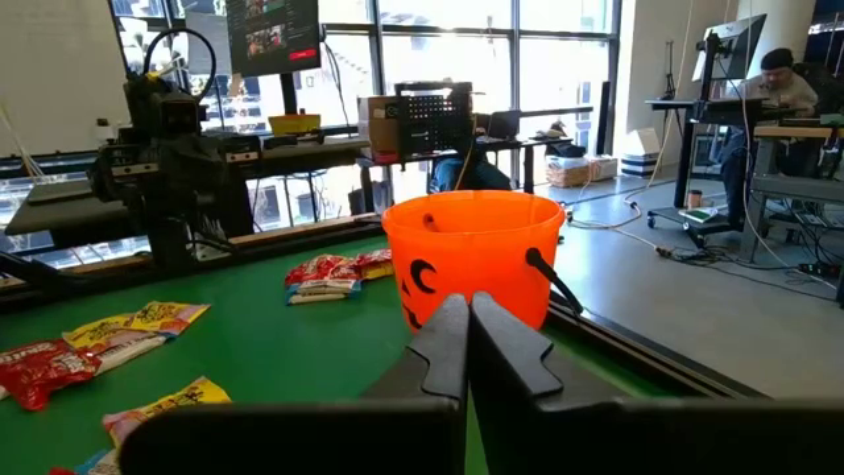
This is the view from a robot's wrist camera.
Query: What distance lies between the orange bucket at (476, 253) and the tips of the gripper?
A: 108.5 centimetres B: 24.7 centimetres C: 51.7 centimetres
Result: B
